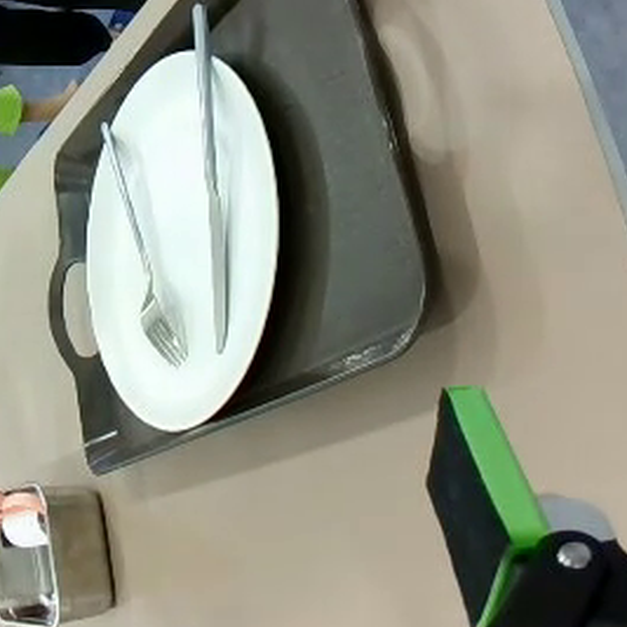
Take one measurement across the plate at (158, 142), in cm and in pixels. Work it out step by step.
True span ≈ 26.0 cm
Opposite edges: (183, 52), (183, 430)
Apparent span = 430 - 52 = 378 px
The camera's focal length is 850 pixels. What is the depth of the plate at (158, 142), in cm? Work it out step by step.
Depth = focal length · true span / apparent span = 850 · 26.0 / 378 = 58.5 cm
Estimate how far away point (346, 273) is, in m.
0.458
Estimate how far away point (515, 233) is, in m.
0.367
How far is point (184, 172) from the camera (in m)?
0.590
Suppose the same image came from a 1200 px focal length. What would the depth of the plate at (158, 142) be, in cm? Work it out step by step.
Depth = focal length · true span / apparent span = 1200 · 26.0 / 378 = 82.5 cm
